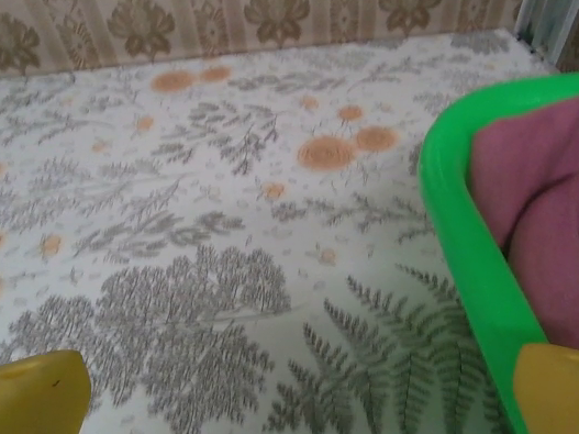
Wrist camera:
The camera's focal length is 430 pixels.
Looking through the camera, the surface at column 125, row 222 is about 0.282 m away.
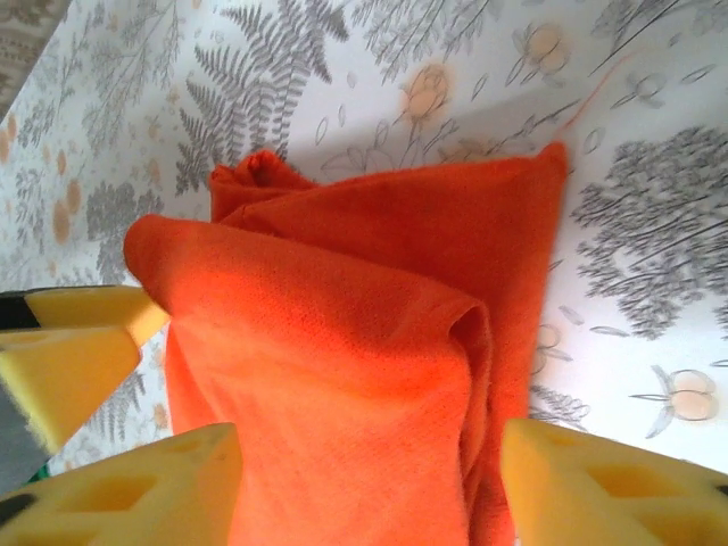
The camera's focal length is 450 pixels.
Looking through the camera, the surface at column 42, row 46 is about 0.430 m away.
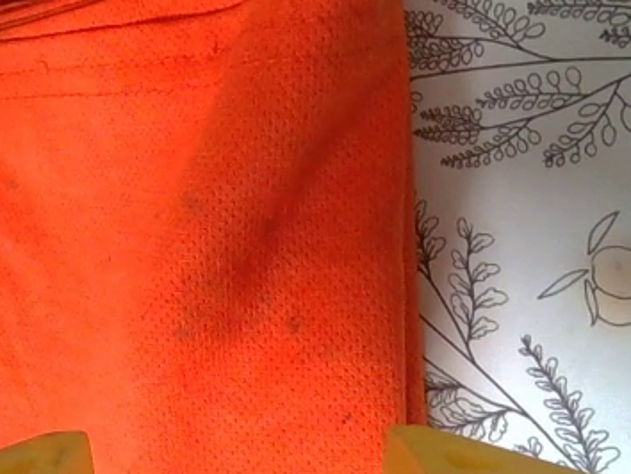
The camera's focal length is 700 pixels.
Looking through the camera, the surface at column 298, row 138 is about 0.119 m away.
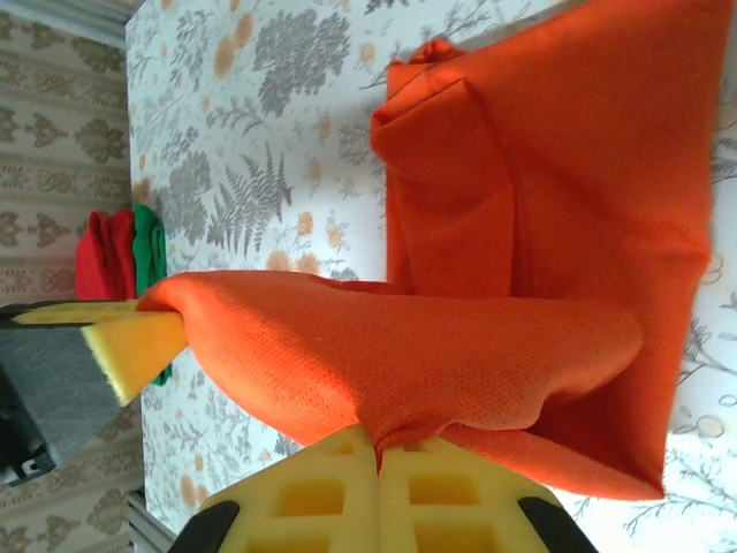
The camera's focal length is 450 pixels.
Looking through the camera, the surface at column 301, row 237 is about 0.375 m away.
